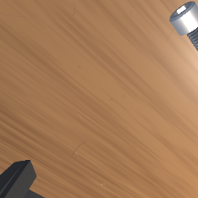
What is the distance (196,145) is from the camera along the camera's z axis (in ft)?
0.646

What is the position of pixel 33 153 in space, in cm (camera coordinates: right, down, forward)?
(-5.4, 4.7, 23.4)

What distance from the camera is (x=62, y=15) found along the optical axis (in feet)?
0.522

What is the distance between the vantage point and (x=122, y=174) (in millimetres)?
232

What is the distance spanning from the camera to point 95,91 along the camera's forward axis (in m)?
0.186

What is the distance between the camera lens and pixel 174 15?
0.431 ft

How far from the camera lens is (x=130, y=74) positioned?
0.172 meters

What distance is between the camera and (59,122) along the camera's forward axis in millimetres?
209

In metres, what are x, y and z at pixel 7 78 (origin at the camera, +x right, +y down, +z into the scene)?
(-0.062, -0.015, 0.194)

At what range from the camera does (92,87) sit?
7.25 inches

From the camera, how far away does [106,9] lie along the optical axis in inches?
5.93
